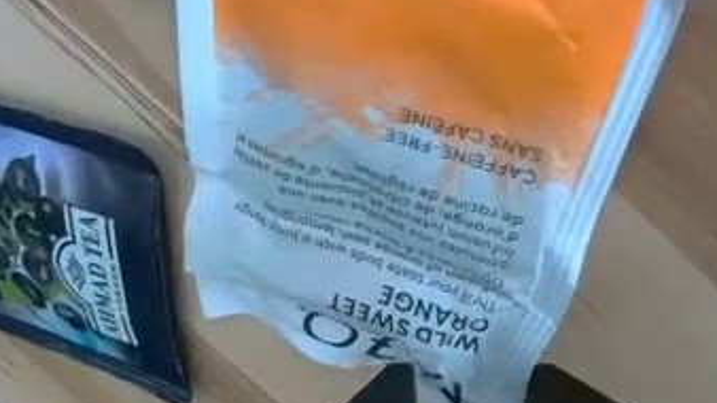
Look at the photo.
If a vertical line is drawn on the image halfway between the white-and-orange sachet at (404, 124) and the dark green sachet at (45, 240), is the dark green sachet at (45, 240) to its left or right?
left
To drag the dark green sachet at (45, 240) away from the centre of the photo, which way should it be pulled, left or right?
left
